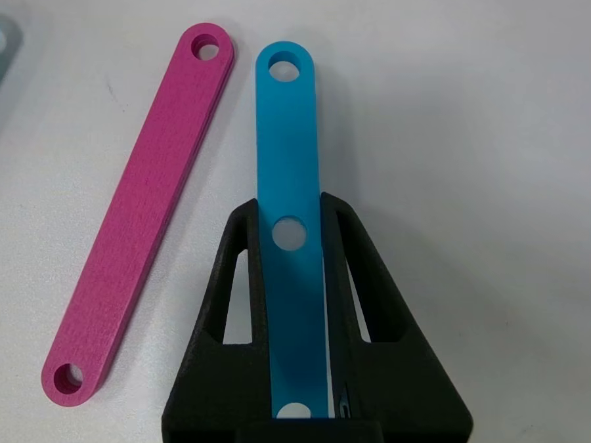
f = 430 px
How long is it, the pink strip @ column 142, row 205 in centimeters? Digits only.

12.8

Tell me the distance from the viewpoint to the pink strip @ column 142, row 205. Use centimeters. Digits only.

13.5

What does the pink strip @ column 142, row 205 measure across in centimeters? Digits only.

2.0

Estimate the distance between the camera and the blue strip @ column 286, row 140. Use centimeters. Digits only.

12.9

